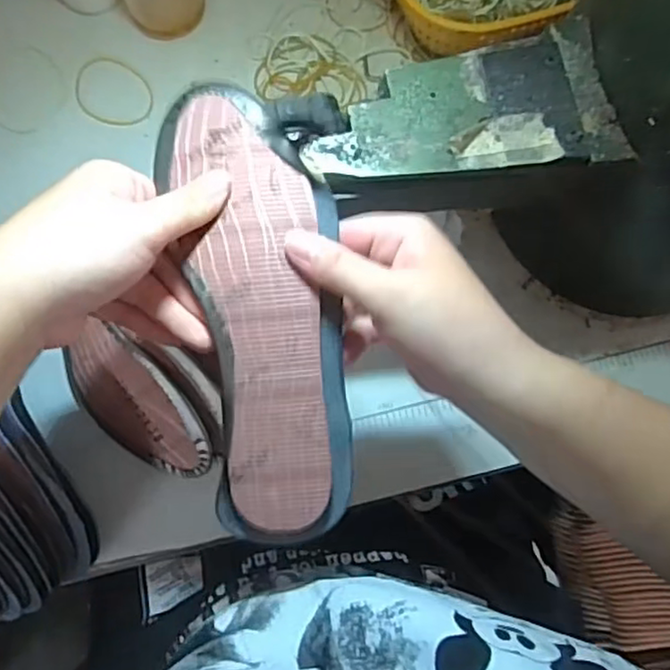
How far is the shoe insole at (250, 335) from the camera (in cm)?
34.0
